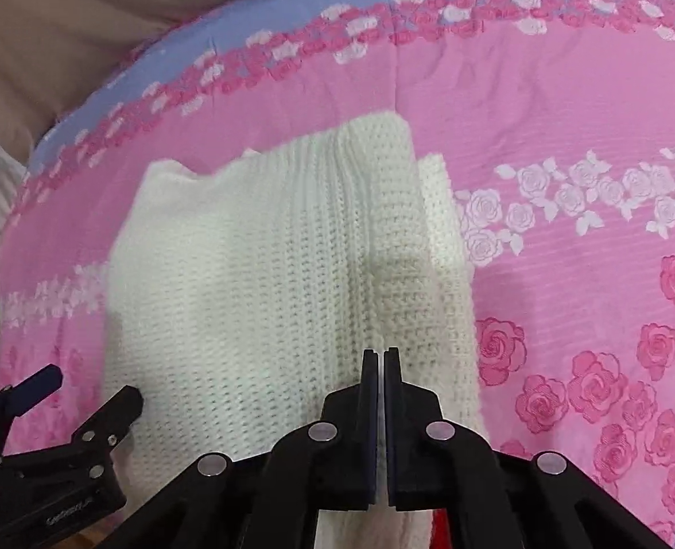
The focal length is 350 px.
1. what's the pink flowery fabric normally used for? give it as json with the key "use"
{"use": "covering a bed"}
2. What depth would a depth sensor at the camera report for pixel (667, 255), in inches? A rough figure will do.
About 6 in
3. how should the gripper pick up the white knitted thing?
gently, without snagging the yarn
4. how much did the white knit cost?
i can't tell its price from the photo.
